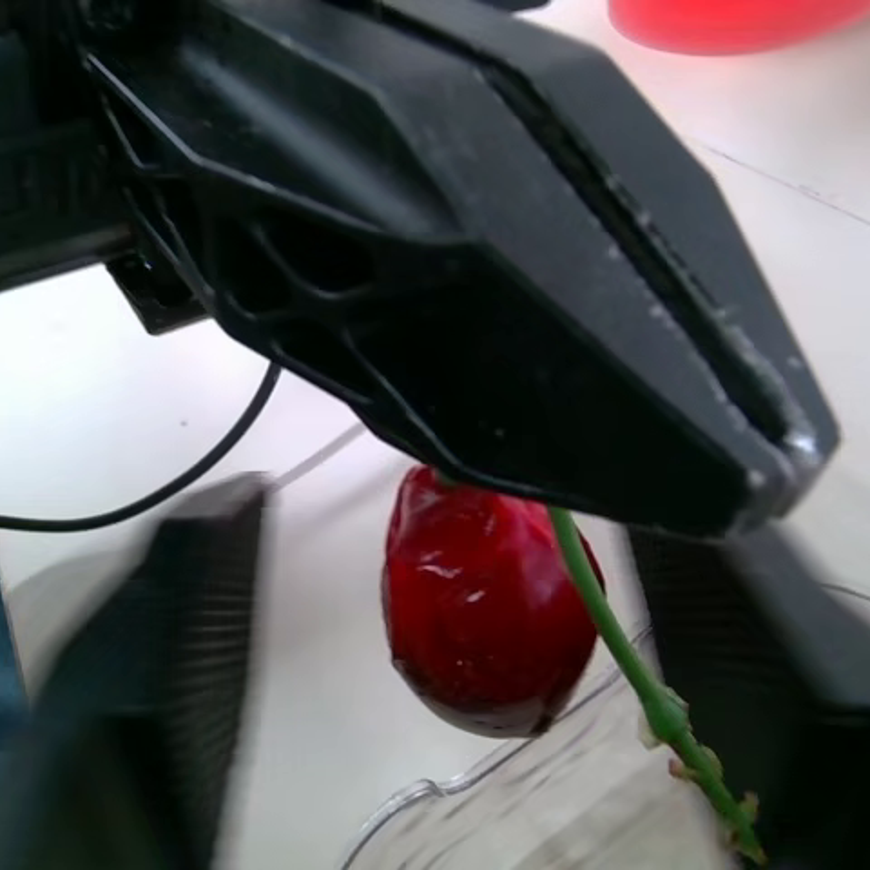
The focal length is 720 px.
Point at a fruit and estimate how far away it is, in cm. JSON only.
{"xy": [488, 624], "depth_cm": 7.4}
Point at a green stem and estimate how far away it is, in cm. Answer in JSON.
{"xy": [664, 711], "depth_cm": 7.7}
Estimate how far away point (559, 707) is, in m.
0.077
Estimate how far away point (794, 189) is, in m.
0.320
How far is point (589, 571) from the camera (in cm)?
7.4
